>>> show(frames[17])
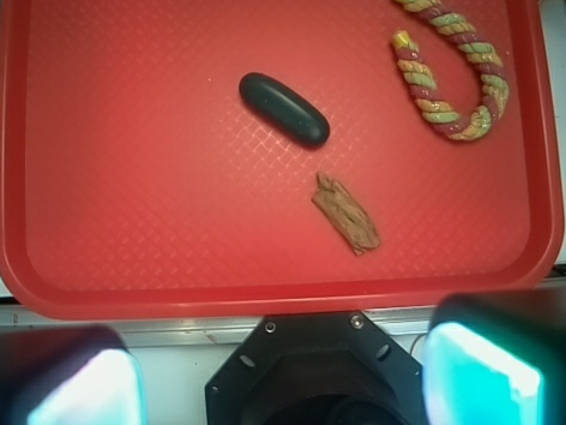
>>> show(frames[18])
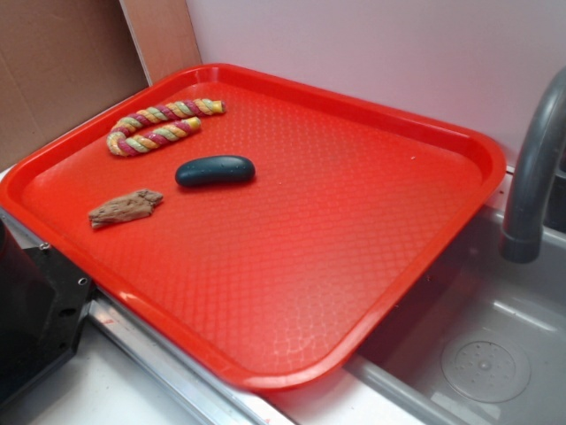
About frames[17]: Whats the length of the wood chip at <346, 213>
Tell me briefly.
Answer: 2.5 in, roughly.
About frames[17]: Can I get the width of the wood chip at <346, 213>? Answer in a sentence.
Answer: It measures about 0.9 in.
